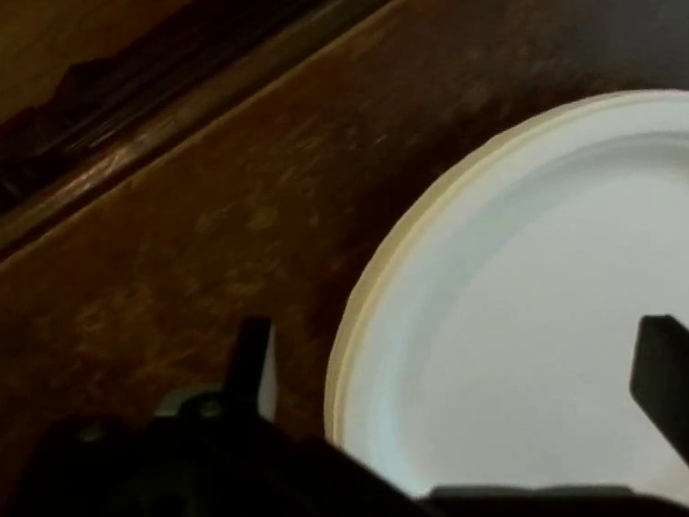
Relative to the camera, the point at [487, 302] sits at a depth of 29.8 centimetres.
From where the picture was taken, the point at [460, 420] is about 31.7 centimetres away.
The distance from the camera to the point at [457, 357] is 30.4 centimetres.
The distance from the camera to the point at [421, 171] is 27.6 centimetres.
